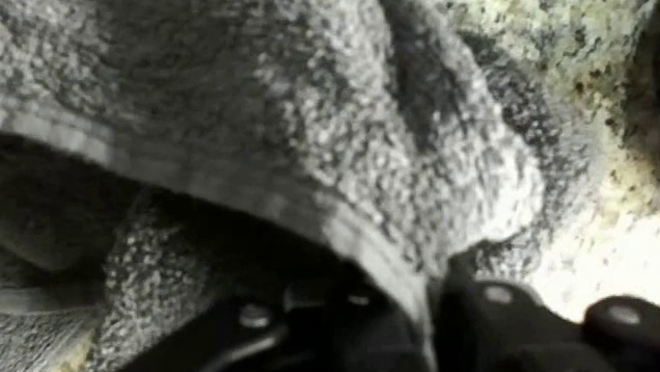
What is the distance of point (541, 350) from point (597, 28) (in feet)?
0.763

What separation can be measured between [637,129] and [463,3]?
0.310 feet

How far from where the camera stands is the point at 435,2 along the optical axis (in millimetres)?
297

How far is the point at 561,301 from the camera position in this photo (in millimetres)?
351

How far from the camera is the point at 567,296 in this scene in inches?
13.80

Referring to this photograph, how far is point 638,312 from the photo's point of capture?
0.129m

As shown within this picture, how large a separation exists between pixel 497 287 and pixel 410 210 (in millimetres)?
25

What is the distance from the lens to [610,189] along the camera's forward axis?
33.8cm

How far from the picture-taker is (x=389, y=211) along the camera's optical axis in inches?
4.89

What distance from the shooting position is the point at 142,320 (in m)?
0.145

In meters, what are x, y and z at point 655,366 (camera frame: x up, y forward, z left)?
(-0.028, 0.121, -0.049)

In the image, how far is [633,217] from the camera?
34.4cm

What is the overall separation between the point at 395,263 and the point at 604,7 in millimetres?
227

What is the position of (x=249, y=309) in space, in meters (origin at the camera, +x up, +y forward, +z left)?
(-0.020, 0.124, 0.013)

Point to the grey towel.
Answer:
(61, 18)
